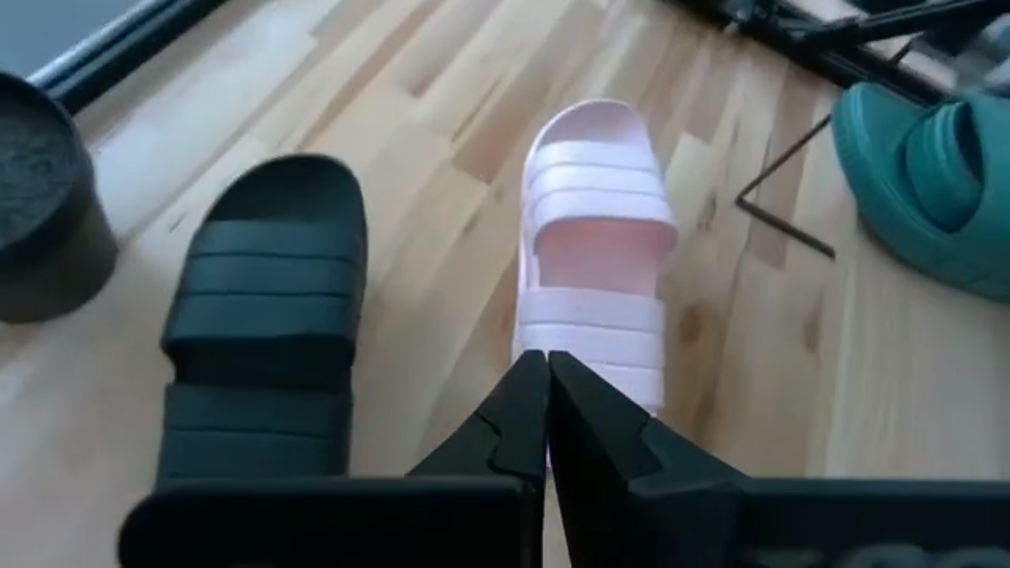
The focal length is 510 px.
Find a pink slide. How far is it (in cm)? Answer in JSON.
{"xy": [597, 237], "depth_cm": 32.9}
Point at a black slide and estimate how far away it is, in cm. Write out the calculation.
Position in the image: (261, 325)
Edges: (170, 313), (355, 331)
Apparent size = √((355 − 170)² + (331 − 313)²) = 186 px
Real size ≈ 8.7 cm
Distance from the camera = focal length × real size ÷ apparent size = 510 × 8.7 ÷ 186 = 23.9 cm
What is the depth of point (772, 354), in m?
0.424
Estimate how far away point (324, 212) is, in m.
0.285
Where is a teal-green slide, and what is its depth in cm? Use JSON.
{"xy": [923, 156], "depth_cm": 26.8}
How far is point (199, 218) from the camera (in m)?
0.349
